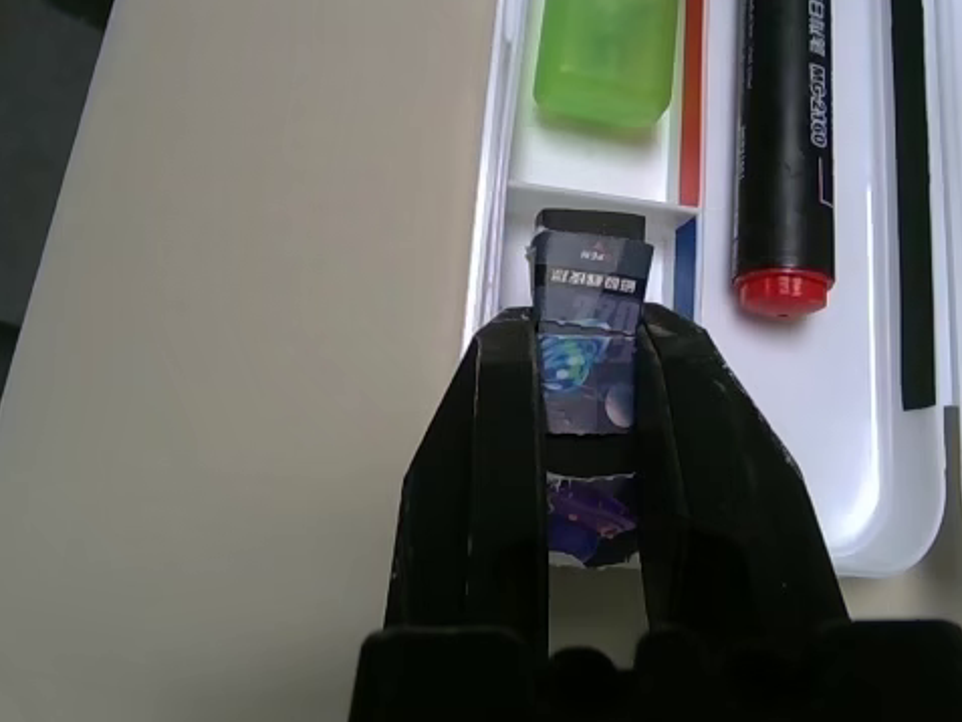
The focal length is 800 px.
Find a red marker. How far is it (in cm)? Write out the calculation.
Pixel: (785, 273)
Opposite edges: (741, 60), (829, 60)
Apparent span = 829 - 741 = 88 px
True span ≈ 1.7 cm
Depth = focal length × true span / apparent span = 800 × 1.7 / 88 = 15.5 cm
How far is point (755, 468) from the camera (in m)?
0.085
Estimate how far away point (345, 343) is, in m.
0.146
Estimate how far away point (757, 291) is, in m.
0.149
